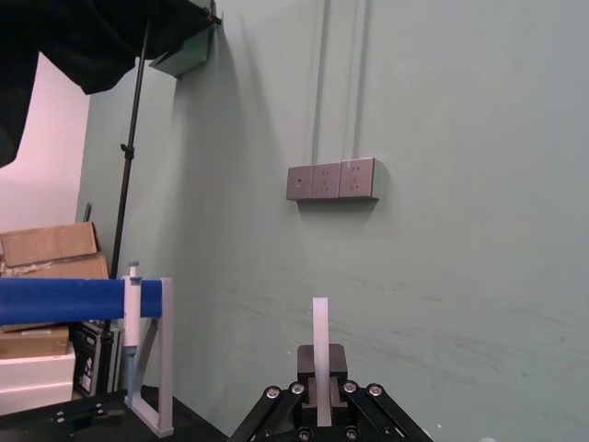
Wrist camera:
Query: The wall @ (460, 277) and the spot at pixel (392, 63): which of them is farther from the lens?
Result: The spot at pixel (392, 63)
Query: Distance of the spot at pixel (242, 130) from camera < 820 mm?
Result: No
Query: which one is more distant the spot at pixel (54, 123) or the spot at pixel (479, 360)
Result: The spot at pixel (54, 123)
Query: As seen in the photo, which lies farther from the camera: the spot at pixel (137, 96) or the spot at pixel (418, 279)?
Result: The spot at pixel (137, 96)
Query: For this image, determine the depth of the spot at pixel (393, 261). Measure in mm.
Result: 770 mm
Query: How long would a straight line from the wall @ (460, 277) to the spot at pixel (137, 96) be, in mm?
Result: 1045 mm
